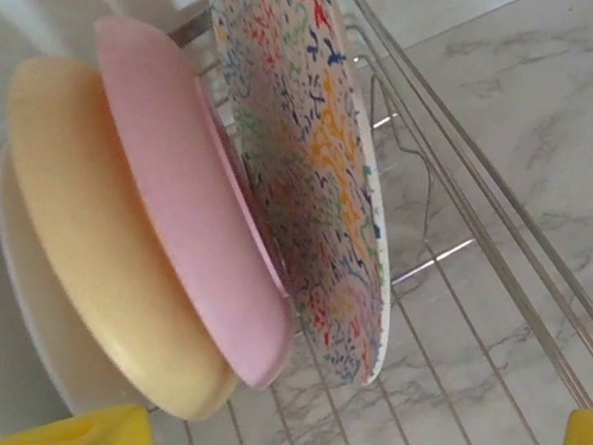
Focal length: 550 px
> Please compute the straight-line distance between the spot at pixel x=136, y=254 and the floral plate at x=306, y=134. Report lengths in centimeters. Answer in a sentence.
The floral plate at x=306, y=134 lies at a distance from the spot at pixel x=136, y=254 of about 8.4 centimeters.
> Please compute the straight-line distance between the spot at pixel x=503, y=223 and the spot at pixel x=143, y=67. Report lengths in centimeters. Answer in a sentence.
The spot at pixel x=143, y=67 lies at a distance from the spot at pixel x=503, y=223 of about 22.6 centimeters.
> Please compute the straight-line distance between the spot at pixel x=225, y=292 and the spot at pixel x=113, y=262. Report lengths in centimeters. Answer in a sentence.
The spot at pixel x=113, y=262 lies at a distance from the spot at pixel x=225, y=292 of about 4.2 centimeters.
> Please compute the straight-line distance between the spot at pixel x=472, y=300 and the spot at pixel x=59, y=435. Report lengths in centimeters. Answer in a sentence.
The spot at pixel x=59, y=435 lies at a distance from the spot at pixel x=472, y=300 of about 27.6 centimeters.
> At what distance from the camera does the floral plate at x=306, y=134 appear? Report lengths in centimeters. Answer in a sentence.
The floral plate at x=306, y=134 appears at a camera distance of 23.6 centimeters.
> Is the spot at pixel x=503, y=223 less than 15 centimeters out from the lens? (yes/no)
No.
